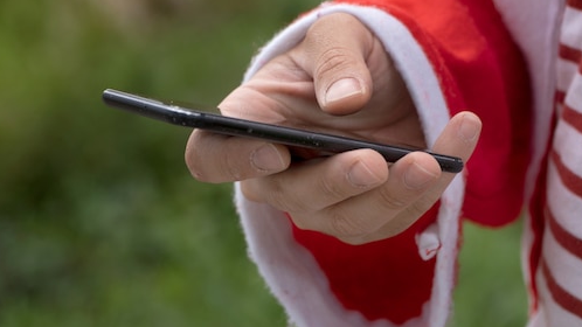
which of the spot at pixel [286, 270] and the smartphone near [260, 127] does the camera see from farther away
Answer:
I'd go with the spot at pixel [286, 270].
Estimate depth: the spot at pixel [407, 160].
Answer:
Its depth is about 50.1 centimeters.
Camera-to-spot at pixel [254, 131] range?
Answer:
Around 48.6 centimeters.
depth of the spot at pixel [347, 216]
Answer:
Approximately 54.2 centimeters.
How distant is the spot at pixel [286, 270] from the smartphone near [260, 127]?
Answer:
approx 15.9 centimeters
